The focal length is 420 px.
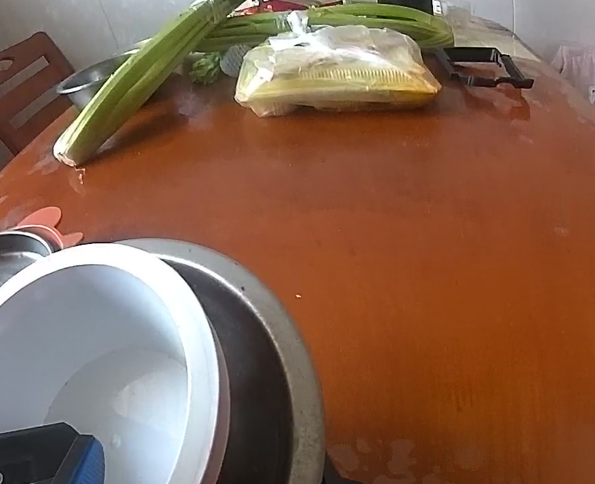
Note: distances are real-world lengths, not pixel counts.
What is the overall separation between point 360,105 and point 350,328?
0.277 m

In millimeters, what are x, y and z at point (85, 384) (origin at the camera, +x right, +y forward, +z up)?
(-78, 133, -51)

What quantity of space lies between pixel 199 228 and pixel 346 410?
0.570 feet

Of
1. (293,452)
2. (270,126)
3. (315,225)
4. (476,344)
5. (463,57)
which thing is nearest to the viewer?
(293,452)

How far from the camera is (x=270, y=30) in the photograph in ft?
1.743

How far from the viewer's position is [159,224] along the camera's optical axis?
12.21 inches

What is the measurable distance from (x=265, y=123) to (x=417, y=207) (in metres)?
0.201

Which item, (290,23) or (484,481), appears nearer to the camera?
(484,481)

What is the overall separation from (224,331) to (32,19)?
1454 mm

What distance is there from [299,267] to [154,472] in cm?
16.3

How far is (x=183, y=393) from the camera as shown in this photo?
12.4 centimetres

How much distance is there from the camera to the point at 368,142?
0.373 meters

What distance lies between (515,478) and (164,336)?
0.163 metres

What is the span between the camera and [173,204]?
13.00 inches

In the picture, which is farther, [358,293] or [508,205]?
[508,205]

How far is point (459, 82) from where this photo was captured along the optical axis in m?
0.492

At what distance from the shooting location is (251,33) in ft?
1.739

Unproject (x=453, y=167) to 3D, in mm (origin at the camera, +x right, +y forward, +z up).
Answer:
(134, 334, 68)

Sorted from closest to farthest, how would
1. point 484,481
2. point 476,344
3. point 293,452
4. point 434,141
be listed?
point 293,452
point 484,481
point 476,344
point 434,141

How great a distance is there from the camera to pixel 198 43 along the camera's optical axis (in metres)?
0.505

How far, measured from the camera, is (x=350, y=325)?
22.0 cm

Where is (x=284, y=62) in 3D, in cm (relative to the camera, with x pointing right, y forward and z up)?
(-0.4, 38.9, 18.0)

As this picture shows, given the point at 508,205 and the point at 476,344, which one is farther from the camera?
the point at 508,205
